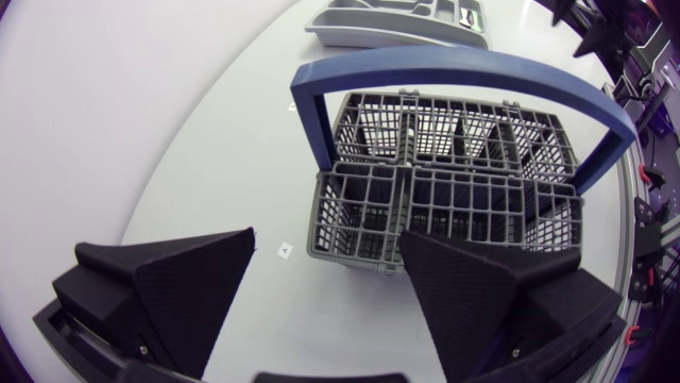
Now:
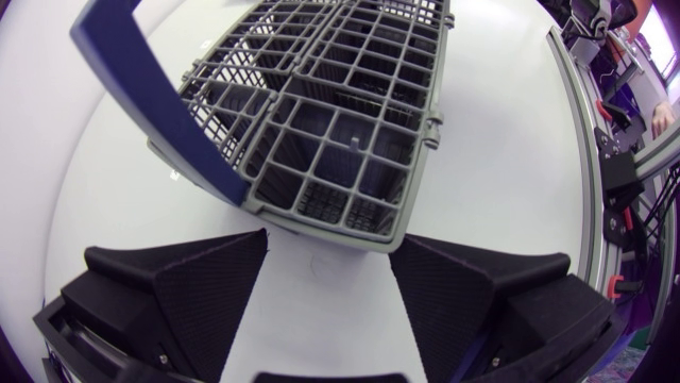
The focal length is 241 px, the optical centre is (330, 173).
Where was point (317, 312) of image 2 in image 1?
[416, 367]
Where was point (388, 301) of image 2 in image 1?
hidden
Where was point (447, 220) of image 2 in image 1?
hidden
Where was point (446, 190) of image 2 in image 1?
hidden
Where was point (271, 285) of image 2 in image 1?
[382, 350]
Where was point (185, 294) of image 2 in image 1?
on the gripper
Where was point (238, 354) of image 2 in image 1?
out of view
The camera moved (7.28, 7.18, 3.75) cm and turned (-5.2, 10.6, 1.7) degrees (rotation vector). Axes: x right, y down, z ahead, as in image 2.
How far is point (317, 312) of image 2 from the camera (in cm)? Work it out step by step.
Match in image 1: (416, 367)
Lens distortion: too large to triangulate
Depth: about 18.1 cm
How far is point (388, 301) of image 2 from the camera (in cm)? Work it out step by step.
Match in image 1: hidden, so can't triangulate
Depth: about 17.9 cm
